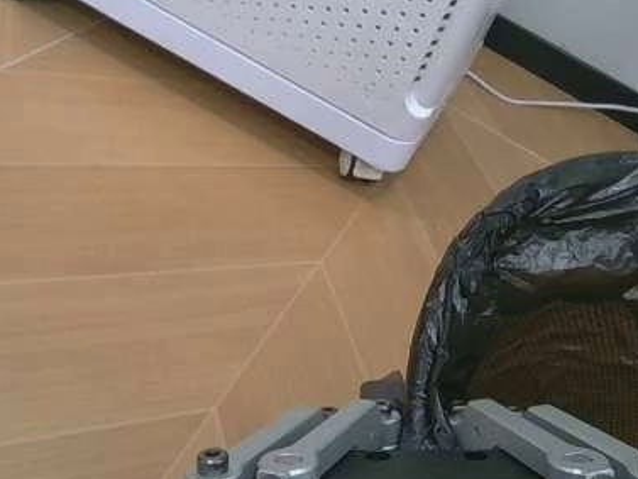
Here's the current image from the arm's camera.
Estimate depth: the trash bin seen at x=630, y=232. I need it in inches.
Estimated at 8.5 in.
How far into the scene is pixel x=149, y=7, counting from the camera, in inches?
Approximately 28.3 in.
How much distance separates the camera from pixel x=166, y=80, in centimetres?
79.4 cm, roughly.
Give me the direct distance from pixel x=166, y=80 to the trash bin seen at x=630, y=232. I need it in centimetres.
Best guess: 66.7 cm.
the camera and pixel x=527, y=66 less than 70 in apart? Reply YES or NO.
YES
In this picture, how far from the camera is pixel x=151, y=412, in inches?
Around 20.3 in.
